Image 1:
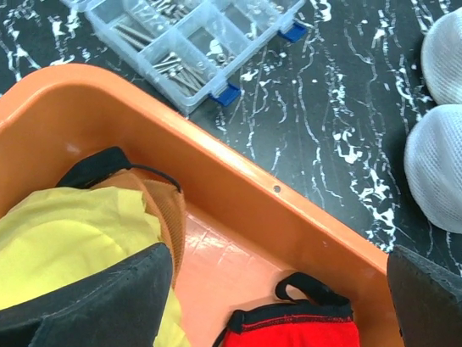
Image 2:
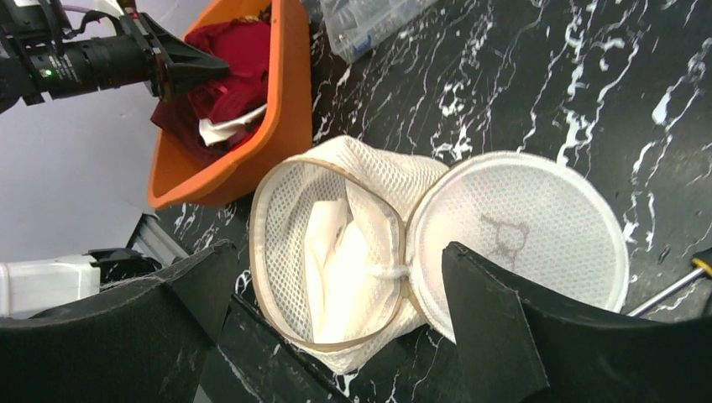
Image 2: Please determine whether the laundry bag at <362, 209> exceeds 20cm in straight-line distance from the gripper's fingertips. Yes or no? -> No.
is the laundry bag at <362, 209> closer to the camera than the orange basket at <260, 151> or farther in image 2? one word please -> Closer.
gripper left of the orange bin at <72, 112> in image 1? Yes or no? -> No.
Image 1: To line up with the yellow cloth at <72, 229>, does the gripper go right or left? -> Left.
